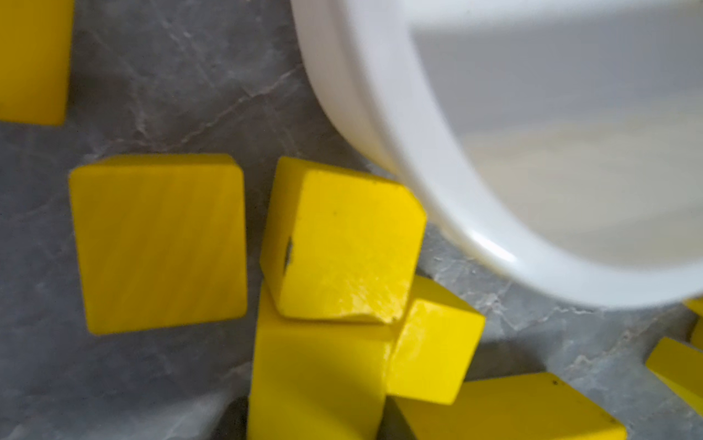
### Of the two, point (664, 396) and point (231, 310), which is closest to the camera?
point (231, 310)

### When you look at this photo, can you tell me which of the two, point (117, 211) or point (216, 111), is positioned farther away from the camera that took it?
point (216, 111)

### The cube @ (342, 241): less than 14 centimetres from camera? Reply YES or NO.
YES

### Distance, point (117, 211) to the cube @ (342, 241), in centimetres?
4.4 centimetres

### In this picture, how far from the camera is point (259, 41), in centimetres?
9.1 centimetres

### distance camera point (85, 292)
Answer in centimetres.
6.3 centimetres

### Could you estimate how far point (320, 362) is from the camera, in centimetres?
8.1 centimetres

